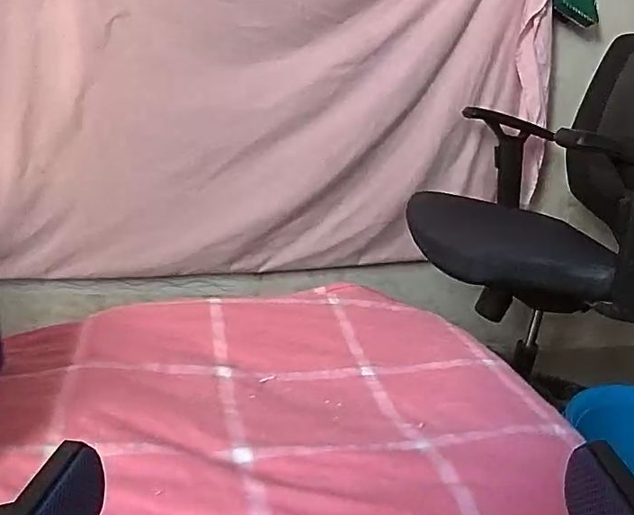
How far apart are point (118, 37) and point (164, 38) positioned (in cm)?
10.3

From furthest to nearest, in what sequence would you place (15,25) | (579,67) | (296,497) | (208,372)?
(579,67) > (15,25) > (208,372) > (296,497)

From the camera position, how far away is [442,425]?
0.328m

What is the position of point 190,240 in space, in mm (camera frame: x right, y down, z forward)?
(-293, -41, 1255)

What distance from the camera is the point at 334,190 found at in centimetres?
129.9

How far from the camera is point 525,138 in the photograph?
3.916ft

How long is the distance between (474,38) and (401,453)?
1209mm

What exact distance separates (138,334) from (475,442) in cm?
25.4

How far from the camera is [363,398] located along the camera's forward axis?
14.06 inches

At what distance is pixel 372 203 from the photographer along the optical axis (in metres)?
1.323

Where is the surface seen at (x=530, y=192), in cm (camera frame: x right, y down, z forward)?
(55.0, -17.2, 134.8)

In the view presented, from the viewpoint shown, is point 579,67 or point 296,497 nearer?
point 296,497

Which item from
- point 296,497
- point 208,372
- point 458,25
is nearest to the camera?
point 296,497

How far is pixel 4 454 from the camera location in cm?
24.8

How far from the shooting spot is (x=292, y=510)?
9.53 inches

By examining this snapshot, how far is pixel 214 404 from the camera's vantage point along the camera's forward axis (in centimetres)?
32.8

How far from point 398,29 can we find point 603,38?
671mm

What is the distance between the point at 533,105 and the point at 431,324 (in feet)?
3.386

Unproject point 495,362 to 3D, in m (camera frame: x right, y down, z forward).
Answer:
(0.145, 0.084, 0.426)

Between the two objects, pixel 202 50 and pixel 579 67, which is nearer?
pixel 202 50

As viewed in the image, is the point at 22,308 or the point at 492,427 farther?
the point at 22,308

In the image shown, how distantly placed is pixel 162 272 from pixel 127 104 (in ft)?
1.324

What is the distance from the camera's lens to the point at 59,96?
108.4 centimetres
